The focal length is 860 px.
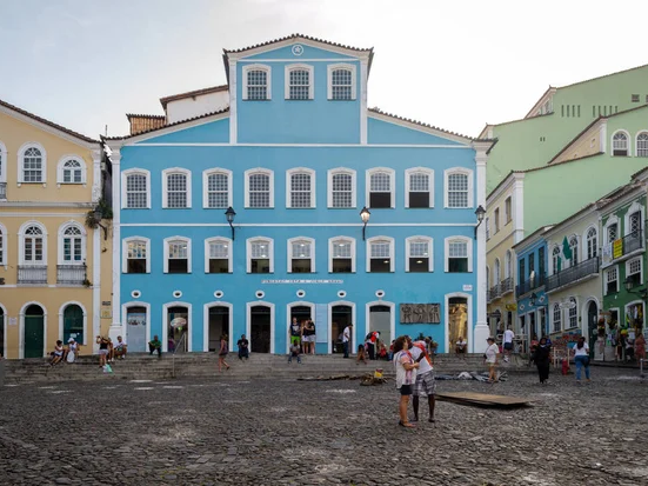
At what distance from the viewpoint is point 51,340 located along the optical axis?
1490 inches

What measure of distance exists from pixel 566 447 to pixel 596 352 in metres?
29.4

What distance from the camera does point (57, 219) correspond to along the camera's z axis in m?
38.3

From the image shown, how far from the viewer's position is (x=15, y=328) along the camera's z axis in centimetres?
3772

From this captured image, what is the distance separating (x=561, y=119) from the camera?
184 feet

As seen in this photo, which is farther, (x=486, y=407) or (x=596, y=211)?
(x=596, y=211)

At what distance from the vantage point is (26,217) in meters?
38.3

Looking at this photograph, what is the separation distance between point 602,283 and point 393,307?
9.99 m

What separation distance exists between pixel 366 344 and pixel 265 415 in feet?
63.7

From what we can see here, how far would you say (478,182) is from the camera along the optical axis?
39327mm

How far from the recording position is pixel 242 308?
38555 millimetres

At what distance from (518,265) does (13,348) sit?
97.4 ft

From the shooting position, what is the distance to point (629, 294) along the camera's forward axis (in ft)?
121

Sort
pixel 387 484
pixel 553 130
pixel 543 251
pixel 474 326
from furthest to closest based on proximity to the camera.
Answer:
1. pixel 553 130
2. pixel 543 251
3. pixel 474 326
4. pixel 387 484

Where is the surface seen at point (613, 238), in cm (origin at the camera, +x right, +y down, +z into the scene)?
(1327, -22, 3931)

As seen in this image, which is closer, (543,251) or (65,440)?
(65,440)

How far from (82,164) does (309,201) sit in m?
10.4

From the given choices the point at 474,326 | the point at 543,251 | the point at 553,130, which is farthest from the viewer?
the point at 553,130

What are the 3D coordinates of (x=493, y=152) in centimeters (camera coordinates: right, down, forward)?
(1130, -604, 5718)

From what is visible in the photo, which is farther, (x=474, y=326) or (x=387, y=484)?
(x=474, y=326)

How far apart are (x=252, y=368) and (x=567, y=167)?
81.4 feet

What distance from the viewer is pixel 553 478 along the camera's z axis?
9380 millimetres

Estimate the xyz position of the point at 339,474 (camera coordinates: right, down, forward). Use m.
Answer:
(0.17, 2.58, 9.55)
